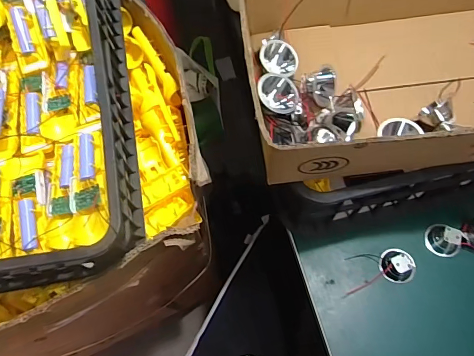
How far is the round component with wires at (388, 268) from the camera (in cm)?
46.9
